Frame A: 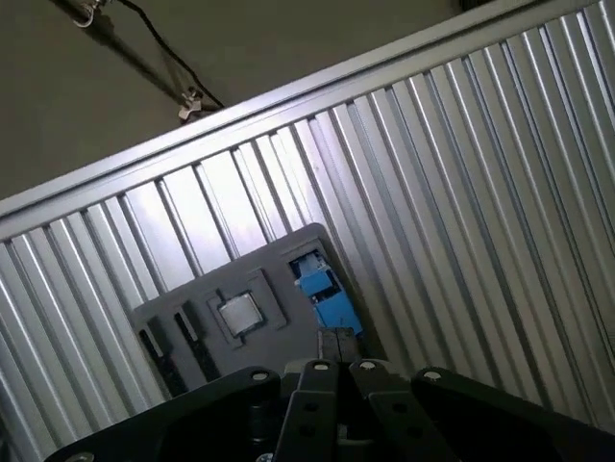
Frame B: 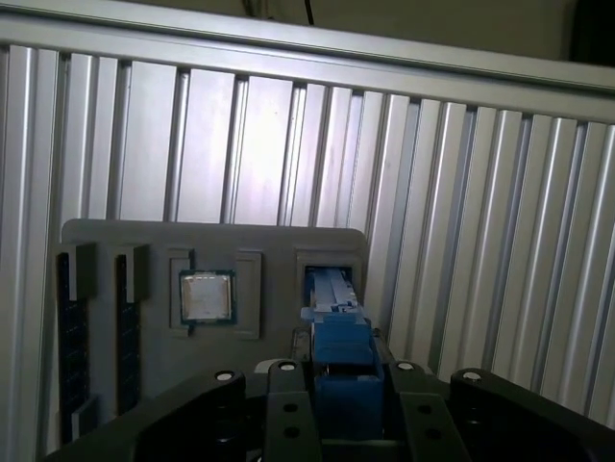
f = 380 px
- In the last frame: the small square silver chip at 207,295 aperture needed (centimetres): 3.4
